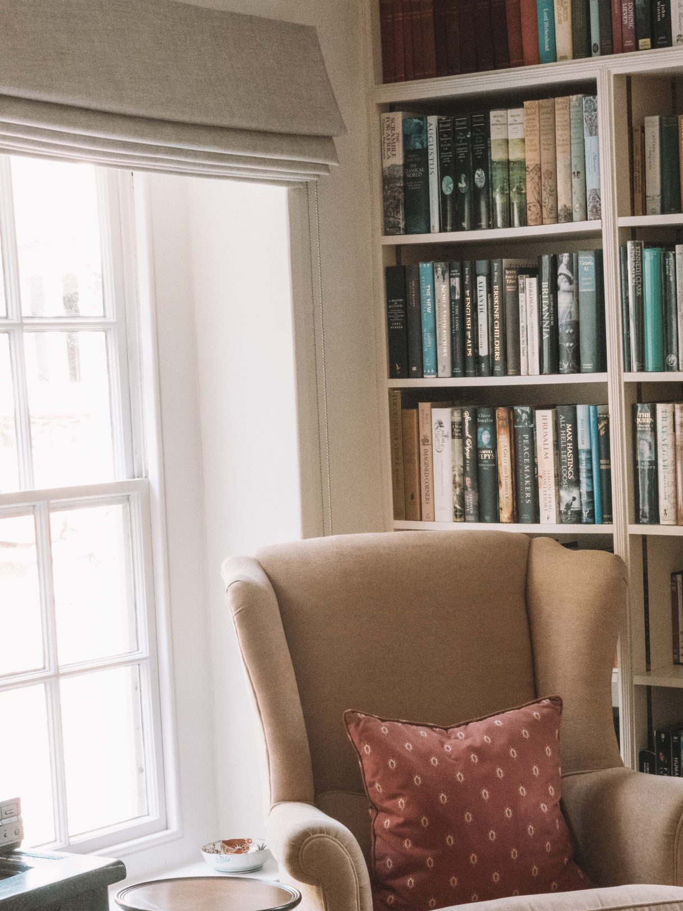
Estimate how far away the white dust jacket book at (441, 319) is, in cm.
368.8
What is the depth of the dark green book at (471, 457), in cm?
371.1
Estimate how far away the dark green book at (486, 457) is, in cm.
368.9
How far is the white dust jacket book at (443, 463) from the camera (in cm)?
373.8
